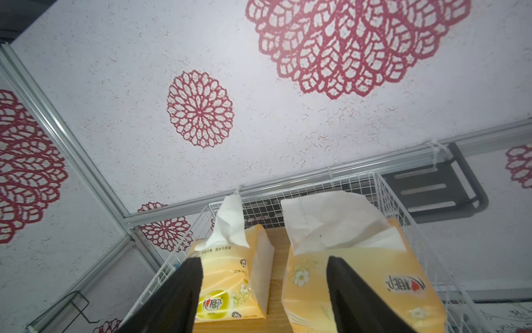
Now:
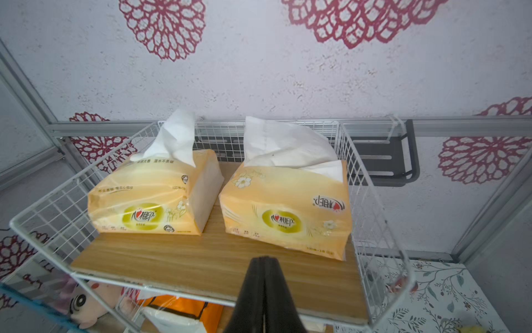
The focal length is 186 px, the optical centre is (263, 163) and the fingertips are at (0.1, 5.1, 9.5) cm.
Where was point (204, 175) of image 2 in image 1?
[258, 252]
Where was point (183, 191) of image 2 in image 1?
[243, 274]
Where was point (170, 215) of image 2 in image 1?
[236, 301]
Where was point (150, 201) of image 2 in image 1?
[216, 288]
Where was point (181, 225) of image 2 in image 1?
[247, 310]
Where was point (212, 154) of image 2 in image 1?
[260, 228]
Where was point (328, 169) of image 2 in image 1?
[385, 239]
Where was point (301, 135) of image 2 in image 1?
[339, 203]
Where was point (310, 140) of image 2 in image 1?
[351, 206]
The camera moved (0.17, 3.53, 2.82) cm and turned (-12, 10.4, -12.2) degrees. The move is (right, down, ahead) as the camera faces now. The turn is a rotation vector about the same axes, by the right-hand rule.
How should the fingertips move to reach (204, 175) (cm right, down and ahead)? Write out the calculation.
In image 1: (258, 252)
Lens distortion: small, but non-square pixels can throw off triangulation
Depth: about 22.8 cm
Right of the camera = (x - centre x) * depth / focal length = (204 - 263) * 22.8 / 186 = -7.2 cm
Down from the camera = (y - centre y) * depth / focal length = (175 - 163) * 22.8 / 186 = 1.5 cm
Offset = (right, down, depth) - fingertips = (-7.2, 1.5, 22.8) - (0.1, 5.1, 9.5) = (-7.3, -3.6, 13.3) cm
If I closed now, would that point be between the fingertips? no
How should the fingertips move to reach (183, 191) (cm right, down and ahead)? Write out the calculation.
In image 1: (243, 274)
Lens distortion: small, but non-square pixels can throw off triangulation
Depth: about 20.1 cm
Right of the camera: about -8.7 cm
Down from the camera: about 2.8 cm
Offset = (right, down, depth) - fingertips = (-8.7, 2.8, 20.1) - (0.1, 5.1, 9.5) = (-8.8, -2.3, 10.6) cm
If I closed now, would that point be between the fingertips? no
